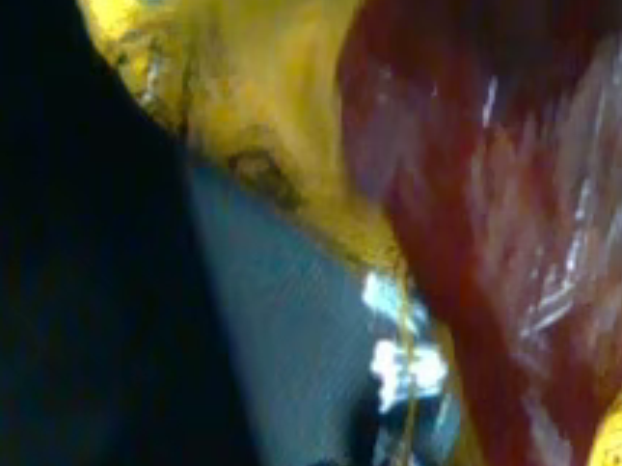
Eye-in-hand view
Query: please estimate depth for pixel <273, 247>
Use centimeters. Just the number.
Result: 12.3
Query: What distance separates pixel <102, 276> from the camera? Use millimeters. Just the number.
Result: 132
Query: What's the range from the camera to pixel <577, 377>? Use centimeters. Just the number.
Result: 7.8
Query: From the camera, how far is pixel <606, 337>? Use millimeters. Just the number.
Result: 77
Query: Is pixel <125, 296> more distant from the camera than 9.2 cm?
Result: yes
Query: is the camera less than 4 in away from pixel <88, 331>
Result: no
